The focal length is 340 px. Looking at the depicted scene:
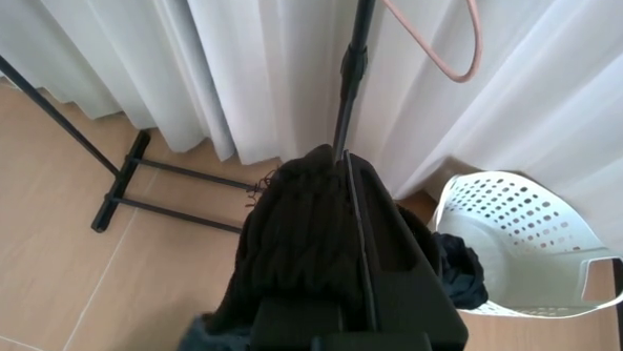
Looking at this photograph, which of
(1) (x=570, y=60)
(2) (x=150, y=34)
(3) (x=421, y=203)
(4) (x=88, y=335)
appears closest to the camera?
(1) (x=570, y=60)

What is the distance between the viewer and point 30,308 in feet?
3.357

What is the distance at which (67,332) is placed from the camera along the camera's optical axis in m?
1.000

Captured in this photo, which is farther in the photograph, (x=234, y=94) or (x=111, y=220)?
(x=111, y=220)

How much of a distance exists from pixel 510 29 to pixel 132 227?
120.0 centimetres

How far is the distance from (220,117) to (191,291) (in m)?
0.564

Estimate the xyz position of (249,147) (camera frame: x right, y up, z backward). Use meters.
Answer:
(-0.209, 0.093, -1.143)

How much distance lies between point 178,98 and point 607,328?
5.200 ft

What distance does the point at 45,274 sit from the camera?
1.072 meters

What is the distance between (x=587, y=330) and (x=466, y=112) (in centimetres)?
94.8

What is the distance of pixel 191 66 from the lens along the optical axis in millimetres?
809

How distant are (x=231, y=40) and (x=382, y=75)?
33.6cm

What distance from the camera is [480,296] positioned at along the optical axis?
79.1 cm

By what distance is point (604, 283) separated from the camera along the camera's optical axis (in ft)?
3.761

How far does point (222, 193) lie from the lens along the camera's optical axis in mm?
1228

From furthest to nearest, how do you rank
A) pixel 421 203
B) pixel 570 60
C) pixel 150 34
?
pixel 421 203 → pixel 150 34 → pixel 570 60

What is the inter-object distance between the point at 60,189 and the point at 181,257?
0.532m

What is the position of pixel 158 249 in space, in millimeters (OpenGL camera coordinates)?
(-519, -251, -1133)

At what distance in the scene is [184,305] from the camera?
1.058 metres

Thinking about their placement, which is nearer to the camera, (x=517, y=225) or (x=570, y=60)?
(x=570, y=60)

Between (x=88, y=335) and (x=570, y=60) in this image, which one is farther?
(x=88, y=335)

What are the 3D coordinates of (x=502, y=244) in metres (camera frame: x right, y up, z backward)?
(0.653, -0.235, -1.141)

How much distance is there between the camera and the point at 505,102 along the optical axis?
2.260ft
